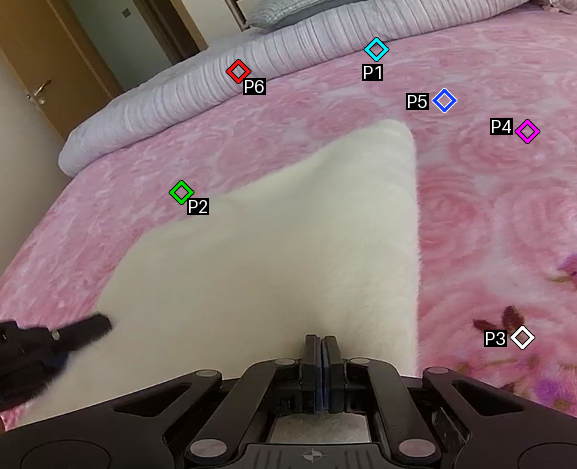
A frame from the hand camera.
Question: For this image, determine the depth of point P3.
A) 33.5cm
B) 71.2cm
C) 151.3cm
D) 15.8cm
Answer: D)

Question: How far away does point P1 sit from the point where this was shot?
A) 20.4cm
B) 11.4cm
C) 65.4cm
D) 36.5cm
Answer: C)

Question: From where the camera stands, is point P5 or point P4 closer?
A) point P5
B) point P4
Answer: B)

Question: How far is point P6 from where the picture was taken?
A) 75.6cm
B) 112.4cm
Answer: A)

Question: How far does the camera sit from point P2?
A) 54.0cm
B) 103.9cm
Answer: A)

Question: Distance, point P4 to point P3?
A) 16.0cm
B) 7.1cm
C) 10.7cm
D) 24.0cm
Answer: D)

